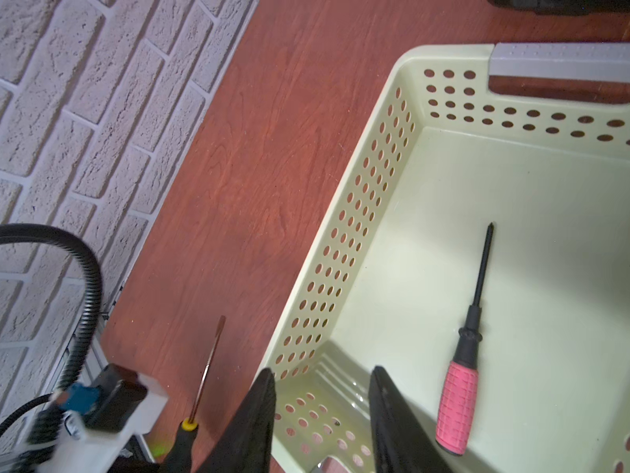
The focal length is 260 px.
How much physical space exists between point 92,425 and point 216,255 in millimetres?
217

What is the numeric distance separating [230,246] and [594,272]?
1.216 feet

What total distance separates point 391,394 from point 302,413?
0.166 m

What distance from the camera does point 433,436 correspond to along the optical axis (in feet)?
0.666

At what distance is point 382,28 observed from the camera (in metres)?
0.320

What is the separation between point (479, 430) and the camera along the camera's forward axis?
189mm

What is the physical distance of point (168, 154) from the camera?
0.569m

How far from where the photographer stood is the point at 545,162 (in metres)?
0.202

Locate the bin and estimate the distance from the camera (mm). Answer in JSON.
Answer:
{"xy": [357, 213], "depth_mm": 229}

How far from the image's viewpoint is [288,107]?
377 mm

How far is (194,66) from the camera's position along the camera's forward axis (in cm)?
54.9

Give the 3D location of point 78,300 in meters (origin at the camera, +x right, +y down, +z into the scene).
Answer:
(-0.460, 0.116, 0.540)

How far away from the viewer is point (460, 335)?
20.7 cm

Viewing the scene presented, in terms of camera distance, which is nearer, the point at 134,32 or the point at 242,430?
the point at 242,430

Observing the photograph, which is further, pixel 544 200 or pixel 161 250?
pixel 161 250

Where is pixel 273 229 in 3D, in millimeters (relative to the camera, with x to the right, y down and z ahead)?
(-52, -8, 341)

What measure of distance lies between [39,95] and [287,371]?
0.522 meters

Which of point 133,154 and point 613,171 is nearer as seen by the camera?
point 613,171
